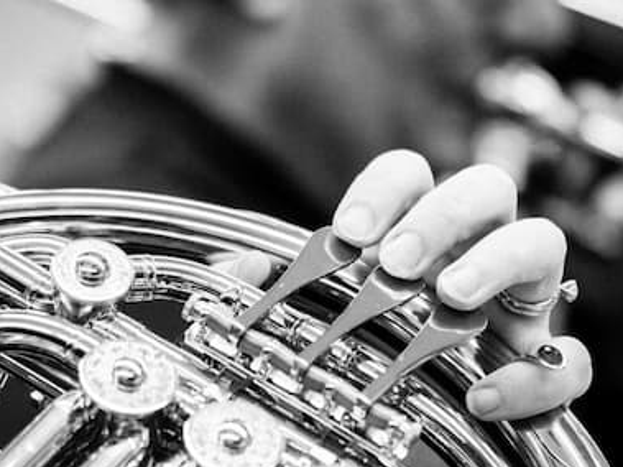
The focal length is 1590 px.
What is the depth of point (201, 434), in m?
0.53
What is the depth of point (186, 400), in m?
0.55
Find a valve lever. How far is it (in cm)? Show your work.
Pixel: (303, 273)
Opposite edges: (237, 326), (342, 240)
Span in the image = √((342 - 237)² + (326 - 240)²) = 136 px
Actual span ≈ 5.0 cm
Distance = focal length × actual span / span in the image = 1590 × 5.0 / 136 = 58.5 cm
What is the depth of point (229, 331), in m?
0.58
